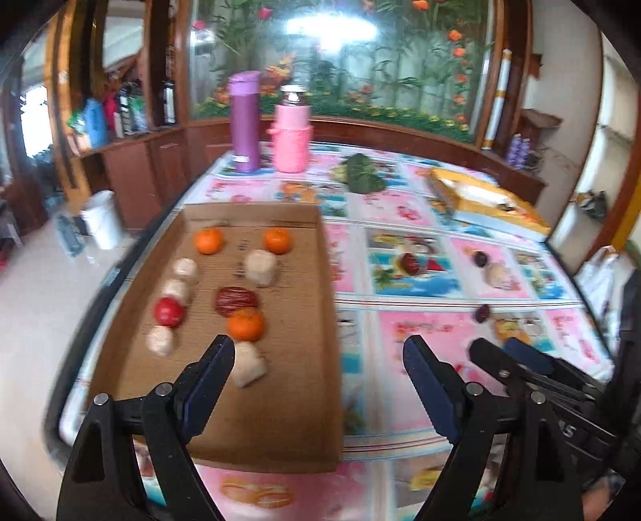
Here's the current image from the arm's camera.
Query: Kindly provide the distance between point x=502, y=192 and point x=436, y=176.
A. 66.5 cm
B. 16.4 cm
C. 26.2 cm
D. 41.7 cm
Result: C. 26.2 cm
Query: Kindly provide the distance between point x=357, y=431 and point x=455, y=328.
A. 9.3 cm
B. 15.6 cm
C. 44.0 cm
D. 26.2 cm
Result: B. 15.6 cm
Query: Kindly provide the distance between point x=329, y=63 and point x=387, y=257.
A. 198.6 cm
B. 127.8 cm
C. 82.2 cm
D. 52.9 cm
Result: B. 127.8 cm
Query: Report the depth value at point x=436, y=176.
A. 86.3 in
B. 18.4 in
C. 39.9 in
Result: B. 18.4 in
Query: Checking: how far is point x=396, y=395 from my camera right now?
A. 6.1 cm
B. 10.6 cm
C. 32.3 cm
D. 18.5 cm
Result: D. 18.5 cm
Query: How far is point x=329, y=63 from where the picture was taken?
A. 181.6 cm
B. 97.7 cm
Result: B. 97.7 cm
